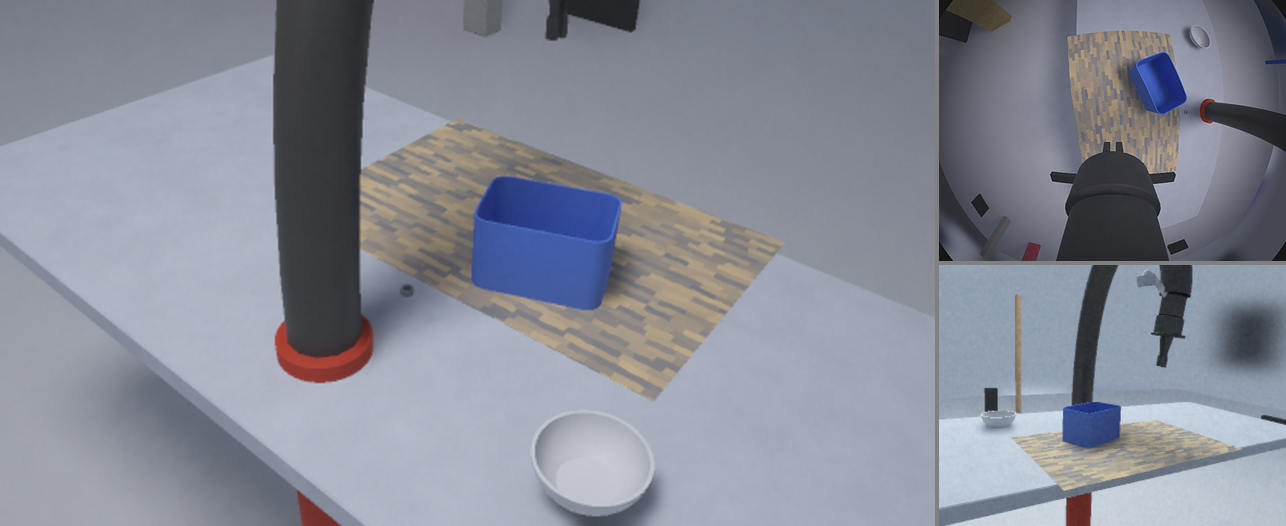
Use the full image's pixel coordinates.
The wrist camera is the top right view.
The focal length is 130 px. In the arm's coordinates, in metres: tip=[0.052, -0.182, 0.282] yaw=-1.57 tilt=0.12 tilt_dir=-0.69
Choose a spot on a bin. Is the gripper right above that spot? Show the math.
Bin: pixel (1158, 83)
Going straight down, the gripper lands at: (1108, 122)
Error right in the image: about 0.150 m
Error up in the image: about 0.117 m
Image right, in the arm's axes = (cos(yaw), sin(yaw)) = (cos(-1.57), sin(-1.57)) = (0.001, -1.000)
Image up, in the arm's axes = (-sin(yaw), cos(yaw)) = (1.000, 0.001)
Move = error right * image right + error up * image up = 0.150 * (0.001, -1.000) + 0.117 * (1.000, 0.001) = (0.117, -0.150) m
New position = tip + move = (0.052, -0.182) + (0.117, -0.150) = (0.169, -0.332) m
Distance to move = sqrt(0.117^2 + (-0.150)^2) = 0.190 m
Lined up (within 0.02 m)? 0.190 >= 0.02, so no
